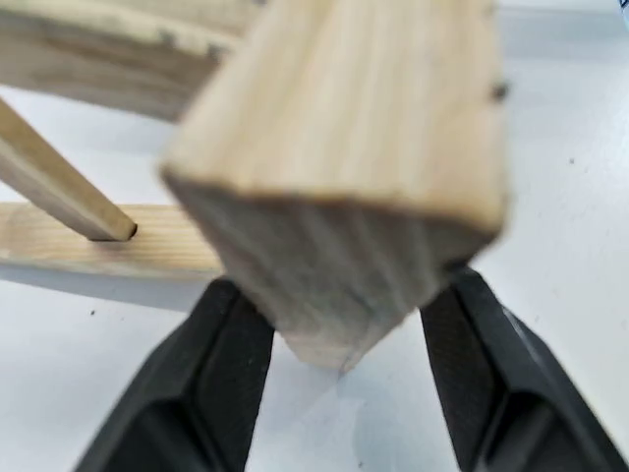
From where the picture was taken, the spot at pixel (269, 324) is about 8cm away.
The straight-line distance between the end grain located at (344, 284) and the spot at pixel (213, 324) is 3cm.
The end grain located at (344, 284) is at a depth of 6cm.
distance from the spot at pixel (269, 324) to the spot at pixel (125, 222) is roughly 12cm
